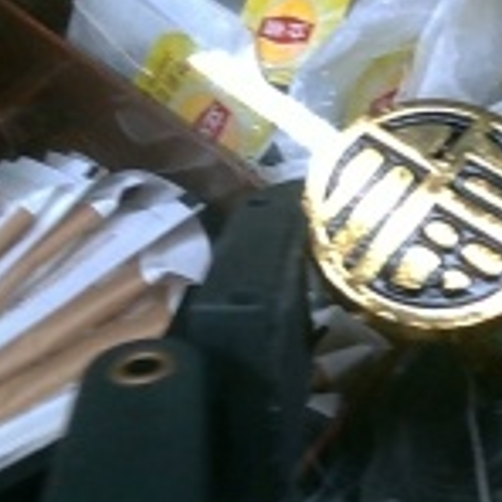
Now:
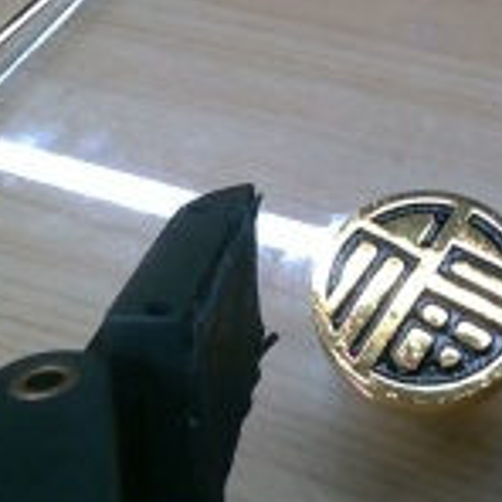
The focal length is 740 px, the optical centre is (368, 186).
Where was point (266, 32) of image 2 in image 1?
out of view
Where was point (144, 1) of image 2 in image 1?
out of view
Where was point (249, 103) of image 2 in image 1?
out of view
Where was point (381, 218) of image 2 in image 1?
moved
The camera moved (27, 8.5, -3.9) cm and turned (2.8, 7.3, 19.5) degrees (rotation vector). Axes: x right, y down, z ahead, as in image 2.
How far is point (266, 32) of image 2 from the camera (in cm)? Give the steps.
In image 1: out of view, so can't triangulate
Depth by eye ~ 17.4 cm
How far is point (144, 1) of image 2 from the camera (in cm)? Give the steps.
In image 1: out of view, so can't triangulate
Depth by eye ~ 18.4 cm
